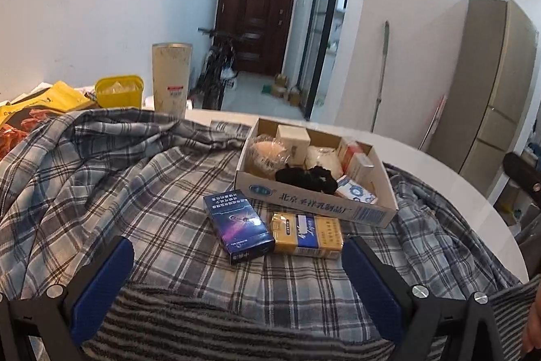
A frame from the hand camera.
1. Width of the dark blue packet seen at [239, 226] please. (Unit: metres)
Something like 0.052 m.
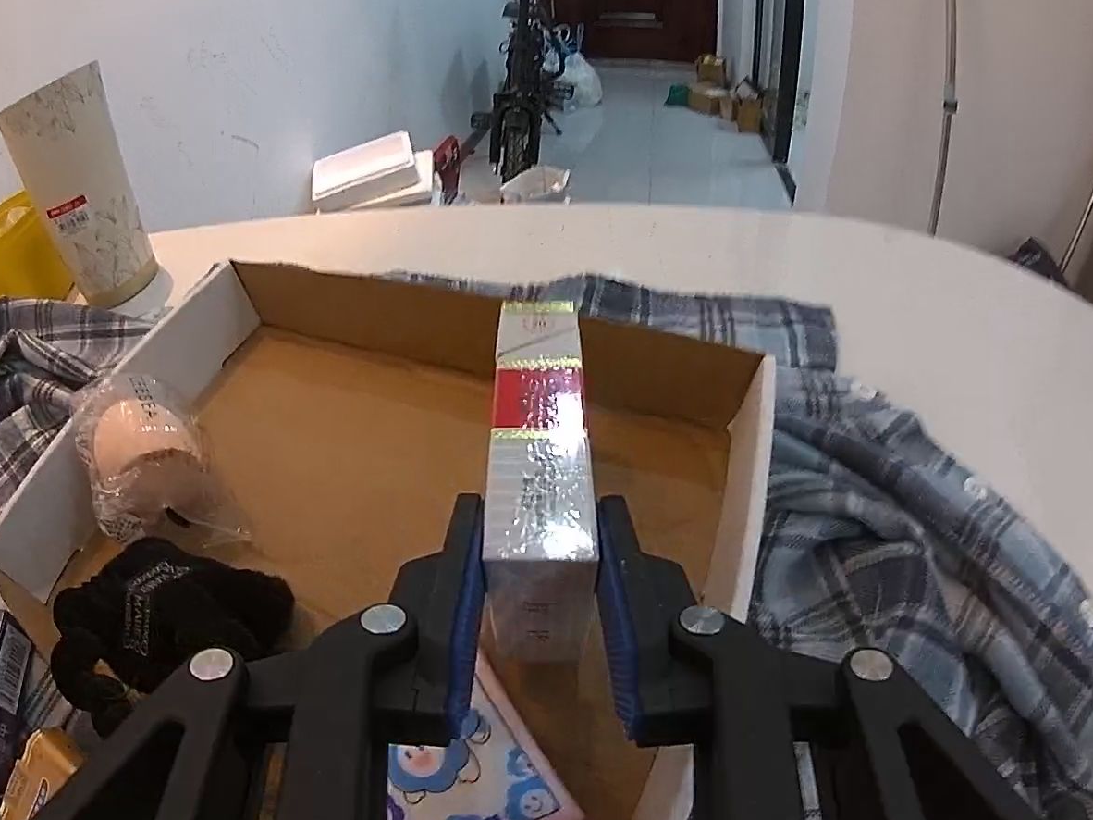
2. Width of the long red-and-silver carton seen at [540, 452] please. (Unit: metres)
Something like 0.023 m.
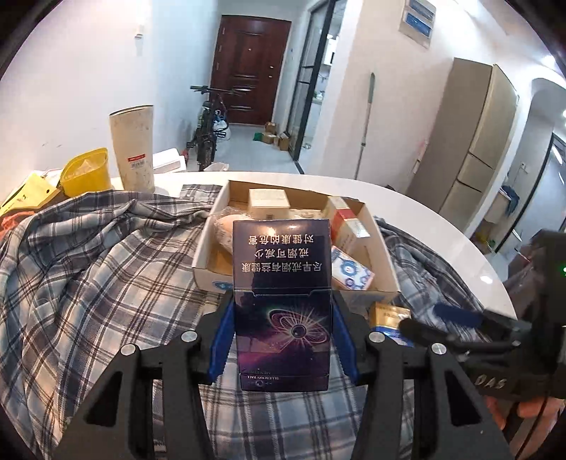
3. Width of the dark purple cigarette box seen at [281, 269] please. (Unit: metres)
Something like 0.047 m.
